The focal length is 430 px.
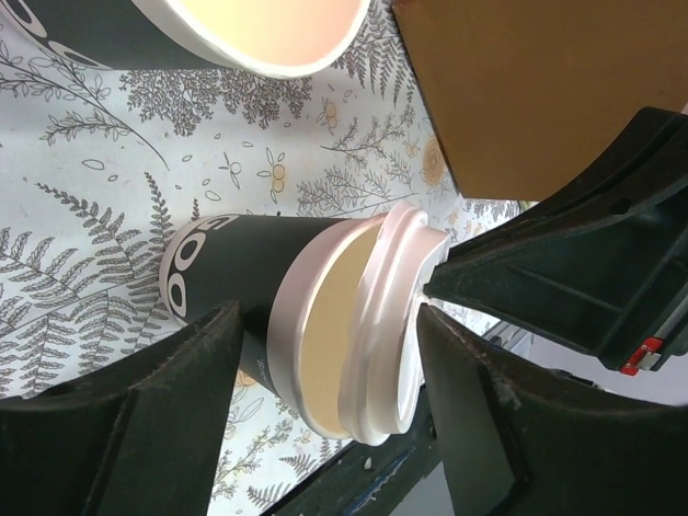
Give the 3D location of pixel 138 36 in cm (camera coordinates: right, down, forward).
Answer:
(-5.1, -5.5, 10.5)

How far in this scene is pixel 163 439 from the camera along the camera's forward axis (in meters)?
0.080

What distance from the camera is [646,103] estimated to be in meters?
0.278

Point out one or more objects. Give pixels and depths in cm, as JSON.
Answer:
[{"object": "takeout coffee", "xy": [239, 273], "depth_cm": 16.3}]

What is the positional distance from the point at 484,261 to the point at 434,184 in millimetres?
241

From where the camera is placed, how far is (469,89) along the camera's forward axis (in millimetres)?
338

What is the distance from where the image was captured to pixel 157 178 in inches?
7.76

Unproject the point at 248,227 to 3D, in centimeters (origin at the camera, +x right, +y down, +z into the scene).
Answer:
(-4.1, -1.3, 18.4)

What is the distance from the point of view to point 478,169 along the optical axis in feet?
1.325

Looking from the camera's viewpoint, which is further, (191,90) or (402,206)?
(191,90)

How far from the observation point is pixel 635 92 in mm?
276

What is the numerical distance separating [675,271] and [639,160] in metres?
0.047

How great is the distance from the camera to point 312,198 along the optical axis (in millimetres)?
282

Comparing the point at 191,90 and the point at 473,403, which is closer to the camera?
the point at 473,403

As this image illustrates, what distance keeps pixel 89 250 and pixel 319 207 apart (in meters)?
0.146

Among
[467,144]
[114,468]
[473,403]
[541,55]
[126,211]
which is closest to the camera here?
[114,468]

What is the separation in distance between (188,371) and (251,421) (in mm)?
196

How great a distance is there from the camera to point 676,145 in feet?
0.538
